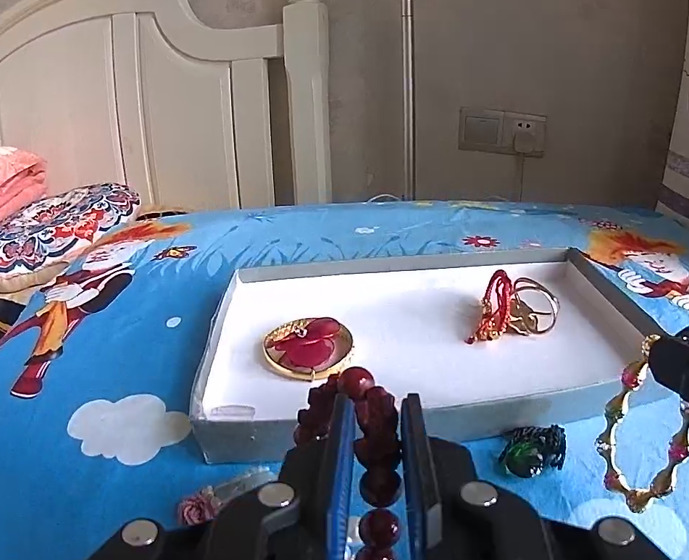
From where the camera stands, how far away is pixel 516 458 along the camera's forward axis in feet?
0.66

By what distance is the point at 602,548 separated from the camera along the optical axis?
0.06 meters

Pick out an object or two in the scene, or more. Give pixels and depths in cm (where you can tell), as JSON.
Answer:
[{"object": "dark red bead bracelet", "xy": [376, 474]}, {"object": "red cord", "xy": [493, 310]}, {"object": "green pendant", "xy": [533, 449], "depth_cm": 20.3}, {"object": "patterned pillow", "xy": [53, 230], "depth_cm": 63.9}]

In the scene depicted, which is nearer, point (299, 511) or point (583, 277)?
point (299, 511)

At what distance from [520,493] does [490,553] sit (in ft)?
0.49

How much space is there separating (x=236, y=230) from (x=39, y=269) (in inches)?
15.52

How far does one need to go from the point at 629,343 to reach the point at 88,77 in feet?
3.93

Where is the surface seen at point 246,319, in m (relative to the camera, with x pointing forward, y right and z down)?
(0.323, -0.072, 0.029)

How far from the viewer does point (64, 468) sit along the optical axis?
0.21 metres

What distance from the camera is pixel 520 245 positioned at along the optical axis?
1.486 feet

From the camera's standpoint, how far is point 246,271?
351mm

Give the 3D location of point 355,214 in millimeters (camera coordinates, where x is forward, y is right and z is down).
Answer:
(542, 13, -80)

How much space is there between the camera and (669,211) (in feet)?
1.90

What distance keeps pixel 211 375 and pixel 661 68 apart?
976mm

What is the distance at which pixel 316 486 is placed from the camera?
0.275 ft

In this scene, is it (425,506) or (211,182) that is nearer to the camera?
(425,506)

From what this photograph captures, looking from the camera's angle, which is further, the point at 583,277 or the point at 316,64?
the point at 316,64

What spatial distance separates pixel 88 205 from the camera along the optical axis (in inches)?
27.82
